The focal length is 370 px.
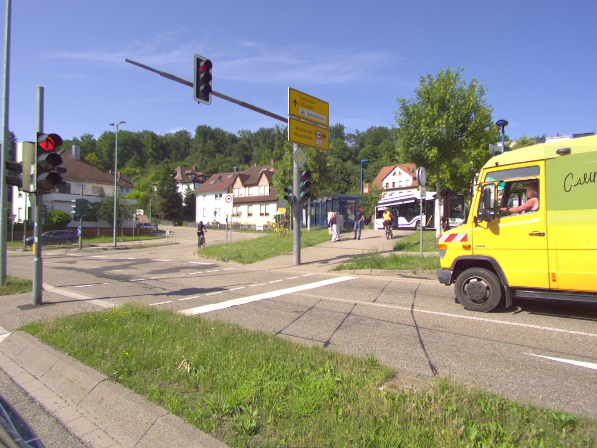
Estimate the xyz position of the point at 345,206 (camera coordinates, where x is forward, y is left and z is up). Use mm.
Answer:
(28771, -3615, 1343)

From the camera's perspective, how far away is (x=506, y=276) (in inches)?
253

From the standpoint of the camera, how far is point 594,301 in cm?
526

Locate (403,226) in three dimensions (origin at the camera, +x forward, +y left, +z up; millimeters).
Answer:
(30393, -8561, -156)

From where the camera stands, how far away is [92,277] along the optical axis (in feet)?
42.6

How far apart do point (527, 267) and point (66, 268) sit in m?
17.7

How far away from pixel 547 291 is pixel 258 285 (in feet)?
22.2

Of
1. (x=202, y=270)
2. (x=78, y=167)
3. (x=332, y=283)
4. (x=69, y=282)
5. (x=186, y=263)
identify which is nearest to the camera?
(x=332, y=283)

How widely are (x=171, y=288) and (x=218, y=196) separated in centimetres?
5859

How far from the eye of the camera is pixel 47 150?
24.2 ft

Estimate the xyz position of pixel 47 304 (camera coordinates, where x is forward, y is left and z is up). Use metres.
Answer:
(7.92, 5.37, -1.66)

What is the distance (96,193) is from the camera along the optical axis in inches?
2033

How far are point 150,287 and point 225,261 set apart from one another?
590 centimetres

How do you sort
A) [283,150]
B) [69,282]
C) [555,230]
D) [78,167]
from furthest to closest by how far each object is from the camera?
[78,167]
[283,150]
[69,282]
[555,230]

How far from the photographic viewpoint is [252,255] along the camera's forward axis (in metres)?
17.8

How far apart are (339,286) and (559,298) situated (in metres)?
4.97

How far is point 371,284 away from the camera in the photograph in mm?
9880

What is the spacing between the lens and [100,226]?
1857 inches

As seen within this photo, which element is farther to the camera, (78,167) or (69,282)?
(78,167)

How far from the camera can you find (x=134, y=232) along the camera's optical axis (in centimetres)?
5068

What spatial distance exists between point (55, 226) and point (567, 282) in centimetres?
4508

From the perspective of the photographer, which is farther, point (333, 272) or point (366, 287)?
point (333, 272)
